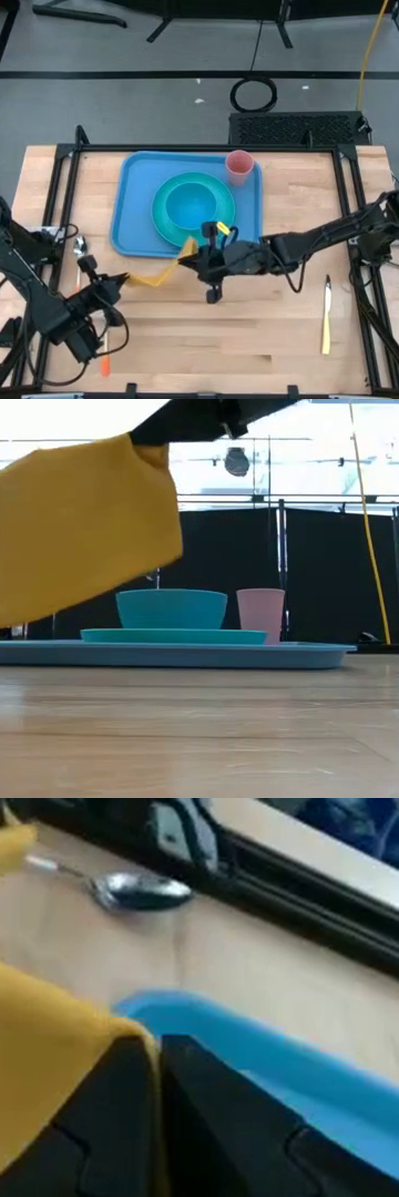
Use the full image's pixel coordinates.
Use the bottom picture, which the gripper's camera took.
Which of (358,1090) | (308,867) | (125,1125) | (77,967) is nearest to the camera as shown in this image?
(125,1125)

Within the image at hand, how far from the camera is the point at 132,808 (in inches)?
18.96

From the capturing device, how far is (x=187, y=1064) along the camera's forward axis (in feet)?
0.31

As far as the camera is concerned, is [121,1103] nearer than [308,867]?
Yes

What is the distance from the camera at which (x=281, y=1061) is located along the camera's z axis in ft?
1.44

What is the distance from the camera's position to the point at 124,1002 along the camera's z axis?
0.39 m

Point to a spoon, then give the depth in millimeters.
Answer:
(110, 884), 461 millimeters

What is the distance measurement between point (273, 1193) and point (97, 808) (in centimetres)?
45.1

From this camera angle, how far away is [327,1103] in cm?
45.6

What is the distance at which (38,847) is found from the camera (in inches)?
18.05

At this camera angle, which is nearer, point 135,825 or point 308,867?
point 135,825

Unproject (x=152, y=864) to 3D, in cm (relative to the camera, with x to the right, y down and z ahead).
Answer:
(-3.6, -9.6, 51.0)

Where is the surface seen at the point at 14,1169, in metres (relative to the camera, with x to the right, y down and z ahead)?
(-0.017, 0.016, 0.064)

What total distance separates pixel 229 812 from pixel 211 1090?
576 millimetres

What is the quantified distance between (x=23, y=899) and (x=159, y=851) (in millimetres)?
124

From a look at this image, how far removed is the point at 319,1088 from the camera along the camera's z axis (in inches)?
17.77

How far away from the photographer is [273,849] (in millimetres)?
596

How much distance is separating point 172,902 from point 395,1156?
208mm
